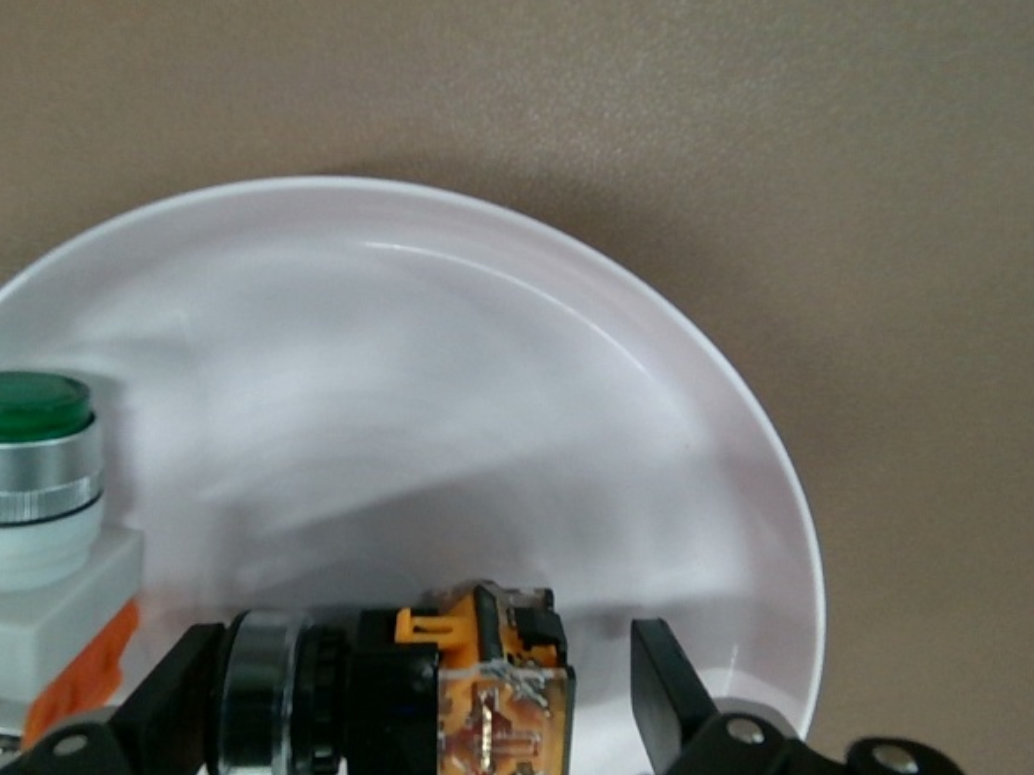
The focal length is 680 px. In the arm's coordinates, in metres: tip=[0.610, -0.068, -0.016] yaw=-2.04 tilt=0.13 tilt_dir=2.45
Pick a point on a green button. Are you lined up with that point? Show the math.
Green button: at (9, 479)
Going straight down, the gripper lands at: (429, 633)
Offset right in the image ≈ -0.066 m
Offset up in the image ≈ 0.056 m
Image right, in the arm's axes = (cos(yaw), sin(yaw)) = (cos(-2.04), sin(-2.04)) = (-0.452, -0.892)
Image up, in the arm's axes = (-sin(yaw), cos(yaw)) = (0.892, -0.452)
Move = offset right * image right + offset up * image up = -0.066 * (-0.452, -0.892) + 0.056 * (0.892, -0.452) = (0.080, 0.034) m
Goal = tip + move = (0.610, -0.068) + (0.080, 0.034) = (0.690, -0.034) m
Length of the move = sqrt(0.080^2 + 0.034^2) = 0.087 m
Lined up (within 0.02 m)? 0.087 >= 0.02, so no
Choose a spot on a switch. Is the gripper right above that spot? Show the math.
Switch: at (390, 698)
Going straight down, the gripper lands at: (429, 633)
Offset right in the image ≈ -0.005 m
Offset up in the image ≈ 0.010 m (measured parallel to the ground, though from here the point appears below the landing spot)
Image right, in the arm's axes = (cos(yaw), sin(yaw)) = (cos(-2.04), sin(-2.04)) = (-0.452, -0.892)
Image up, in the arm's axes = (-sin(yaw), cos(yaw)) = (0.892, -0.452)
Move = offset right * image right + offset up * image up = -0.005 * (-0.452, -0.892) + 0.010 * (0.892, -0.452) = (0.011, 0.000) m
Goal = tip + move = (0.610, -0.068) + (0.011, 0.000) = (0.621, -0.068) m
Length of the move = sqrt(0.011^2 + 0.000^2) = 0.011 m
Lined up (within 0.02 m)? 0.011 < 0.02, so yes
